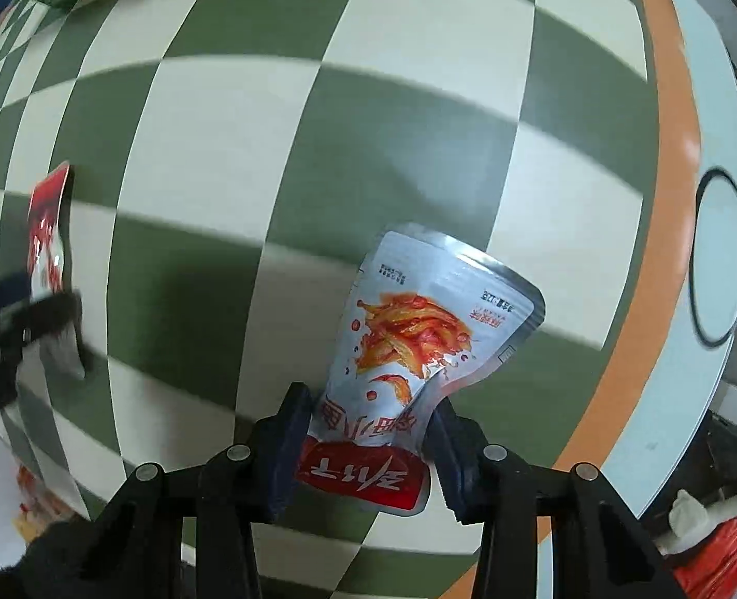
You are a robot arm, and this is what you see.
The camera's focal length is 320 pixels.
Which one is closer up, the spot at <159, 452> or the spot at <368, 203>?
The spot at <368, 203>.
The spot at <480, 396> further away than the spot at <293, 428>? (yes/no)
Yes.
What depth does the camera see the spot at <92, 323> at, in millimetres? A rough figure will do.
123 mm.
